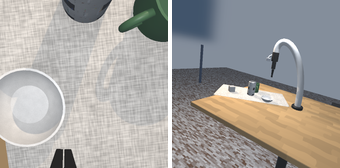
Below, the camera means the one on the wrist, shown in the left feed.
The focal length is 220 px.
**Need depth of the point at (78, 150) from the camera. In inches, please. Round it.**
approximately 13 in

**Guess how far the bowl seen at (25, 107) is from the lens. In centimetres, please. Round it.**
approximately 31 cm

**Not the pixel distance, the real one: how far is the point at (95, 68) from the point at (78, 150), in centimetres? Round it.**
approximately 12 cm

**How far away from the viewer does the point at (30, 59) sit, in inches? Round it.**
approximately 12 in

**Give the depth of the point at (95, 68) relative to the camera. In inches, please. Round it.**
approximately 13 in

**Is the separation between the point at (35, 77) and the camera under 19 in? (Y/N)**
Y

